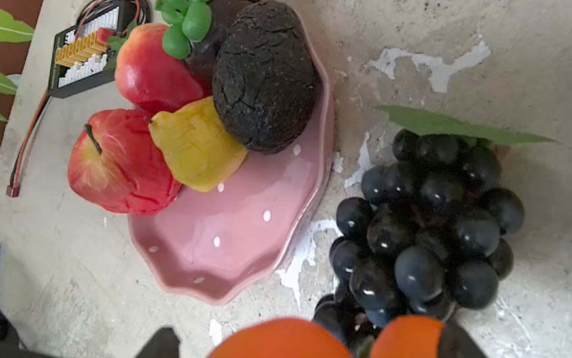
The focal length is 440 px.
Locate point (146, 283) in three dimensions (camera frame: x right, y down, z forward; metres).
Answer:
(-0.108, 0.073, 0.366)

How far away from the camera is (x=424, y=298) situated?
0.168 m

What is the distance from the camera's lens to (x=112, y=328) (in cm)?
38.7

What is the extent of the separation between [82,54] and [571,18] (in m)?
0.418

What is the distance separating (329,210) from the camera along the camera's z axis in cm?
26.3

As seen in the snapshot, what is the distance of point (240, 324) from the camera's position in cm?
30.0

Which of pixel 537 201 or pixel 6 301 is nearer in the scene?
pixel 537 201

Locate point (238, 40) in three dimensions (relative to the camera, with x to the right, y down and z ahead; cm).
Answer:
(-2.5, -7.0, 22.9)

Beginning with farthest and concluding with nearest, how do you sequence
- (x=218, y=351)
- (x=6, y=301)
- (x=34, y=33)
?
1. (x=34, y=33)
2. (x=6, y=301)
3. (x=218, y=351)

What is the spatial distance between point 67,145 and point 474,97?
1.377ft

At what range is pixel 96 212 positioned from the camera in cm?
42.4

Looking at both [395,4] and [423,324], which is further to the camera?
[395,4]

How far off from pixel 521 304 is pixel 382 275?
0.071 m

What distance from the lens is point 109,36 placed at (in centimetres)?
40.9

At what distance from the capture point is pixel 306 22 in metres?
0.286

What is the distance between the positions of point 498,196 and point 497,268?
2.7 centimetres

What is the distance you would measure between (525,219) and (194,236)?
0.694 feet

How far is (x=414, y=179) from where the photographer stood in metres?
0.192

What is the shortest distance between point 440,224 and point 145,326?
26.0 cm

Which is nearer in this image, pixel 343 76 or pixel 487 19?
pixel 487 19

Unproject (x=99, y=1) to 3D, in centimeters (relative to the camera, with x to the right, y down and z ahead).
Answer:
(-18.6, -16.7, 42.7)

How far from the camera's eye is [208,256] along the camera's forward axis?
12.23 inches

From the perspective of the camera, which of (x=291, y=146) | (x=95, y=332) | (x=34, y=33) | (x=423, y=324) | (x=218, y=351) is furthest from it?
(x=34, y=33)
